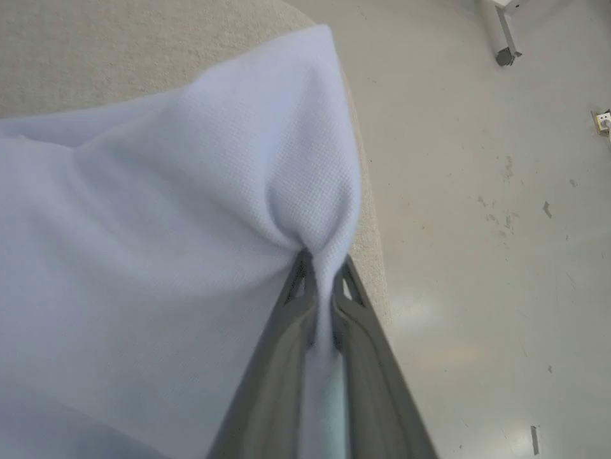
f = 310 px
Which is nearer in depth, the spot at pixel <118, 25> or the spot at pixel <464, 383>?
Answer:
The spot at pixel <118, 25>
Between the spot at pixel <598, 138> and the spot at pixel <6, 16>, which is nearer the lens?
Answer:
The spot at pixel <6, 16>
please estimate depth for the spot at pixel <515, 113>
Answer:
Approx. 41.2 in
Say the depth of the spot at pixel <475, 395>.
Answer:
Approx. 28.9 in
